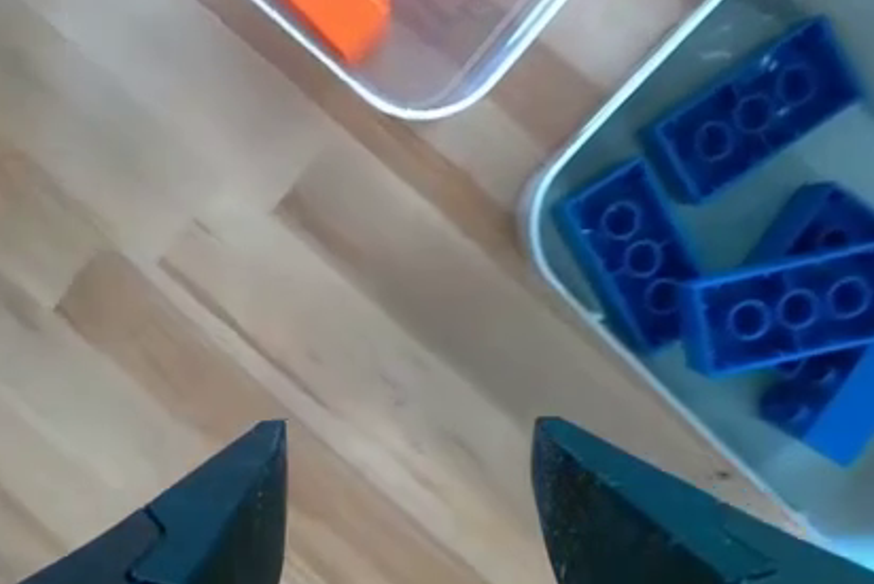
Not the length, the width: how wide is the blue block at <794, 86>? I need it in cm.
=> 3.4cm.
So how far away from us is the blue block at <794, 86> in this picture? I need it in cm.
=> 24.2cm.
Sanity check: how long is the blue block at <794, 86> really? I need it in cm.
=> 7.2cm.
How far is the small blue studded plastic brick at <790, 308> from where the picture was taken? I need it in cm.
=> 23.1cm.
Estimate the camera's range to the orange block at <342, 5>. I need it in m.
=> 0.227m.
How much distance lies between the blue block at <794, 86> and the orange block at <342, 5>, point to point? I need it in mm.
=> 162mm.
